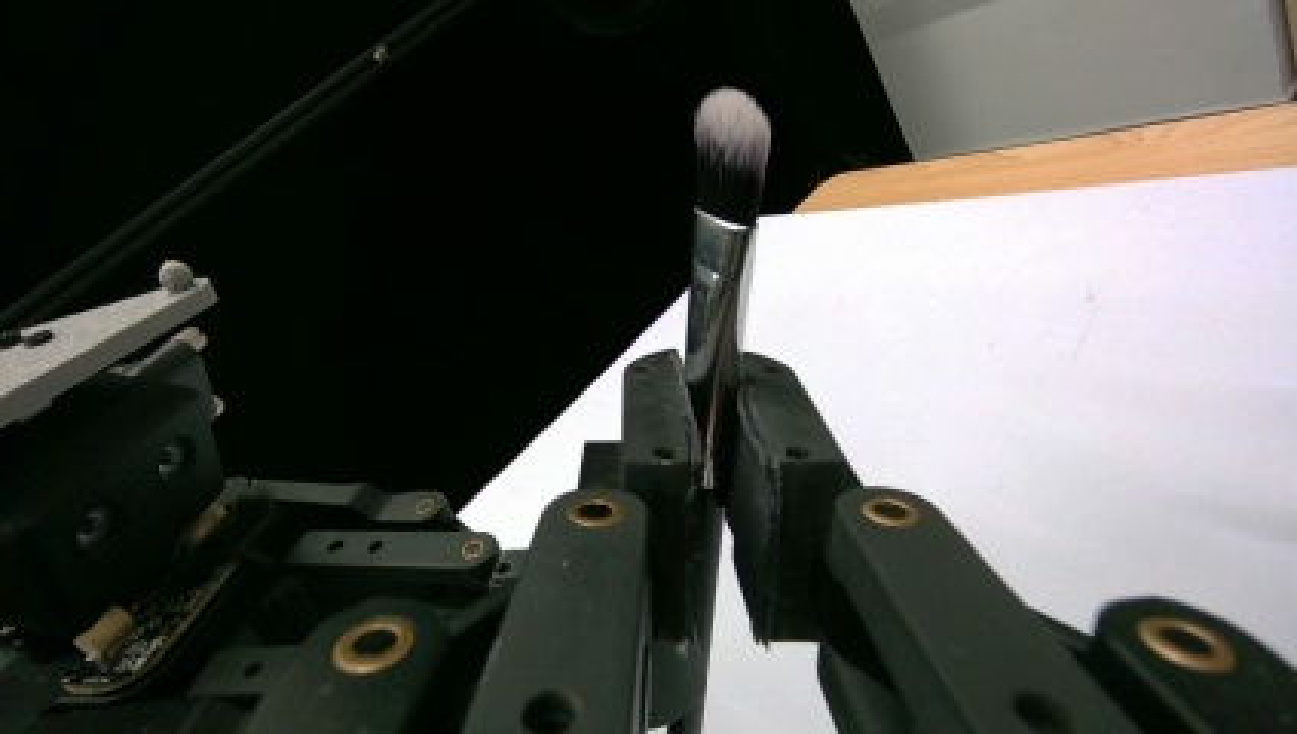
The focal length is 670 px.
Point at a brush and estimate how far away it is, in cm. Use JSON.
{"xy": [732, 126], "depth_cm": 7.9}
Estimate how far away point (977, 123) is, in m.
1.57
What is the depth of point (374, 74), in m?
1.10
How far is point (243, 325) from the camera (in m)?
1.04
